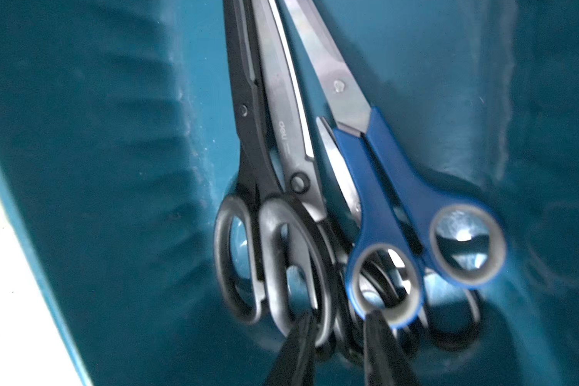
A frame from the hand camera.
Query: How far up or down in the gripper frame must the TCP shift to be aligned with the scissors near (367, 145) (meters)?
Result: 0.053 m up
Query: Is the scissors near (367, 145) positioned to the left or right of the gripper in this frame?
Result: right
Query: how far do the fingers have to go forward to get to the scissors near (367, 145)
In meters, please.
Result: about 0.036 m
